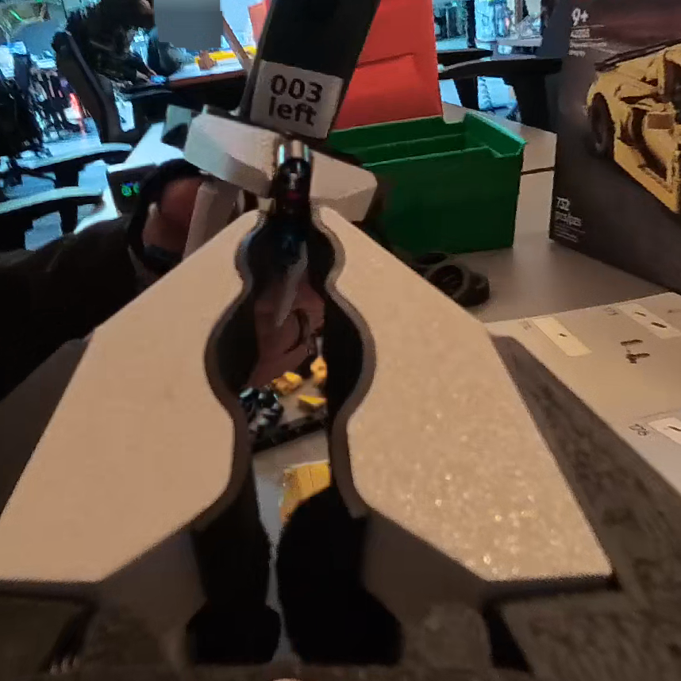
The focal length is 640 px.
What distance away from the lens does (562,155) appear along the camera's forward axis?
57.8 centimetres

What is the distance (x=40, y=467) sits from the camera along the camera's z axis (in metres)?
0.07

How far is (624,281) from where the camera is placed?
533 millimetres

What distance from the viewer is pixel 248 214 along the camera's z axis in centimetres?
12.5

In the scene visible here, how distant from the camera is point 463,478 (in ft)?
0.25

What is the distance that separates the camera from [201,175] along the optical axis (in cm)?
21.0

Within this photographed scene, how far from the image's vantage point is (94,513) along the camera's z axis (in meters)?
0.07
